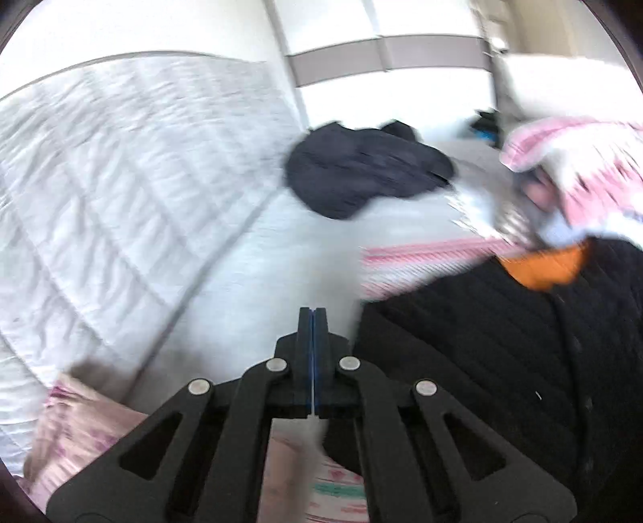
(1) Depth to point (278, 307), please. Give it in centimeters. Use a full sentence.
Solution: From the lens, point (278, 307) is about 49 centimeters away.
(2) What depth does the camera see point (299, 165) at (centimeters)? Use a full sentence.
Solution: From the viewpoint of this photo, point (299, 165) is 80 centimeters away.
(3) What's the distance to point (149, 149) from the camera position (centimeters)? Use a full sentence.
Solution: Point (149, 149) sits 41 centimeters from the camera.
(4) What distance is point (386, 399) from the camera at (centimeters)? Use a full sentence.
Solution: The camera sees point (386, 399) at a depth of 6 centimeters.
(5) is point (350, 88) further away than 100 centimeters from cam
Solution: Yes.
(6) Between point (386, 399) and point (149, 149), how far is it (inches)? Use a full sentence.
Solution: The vector from point (149, 149) to point (386, 399) has a length of 23 inches.
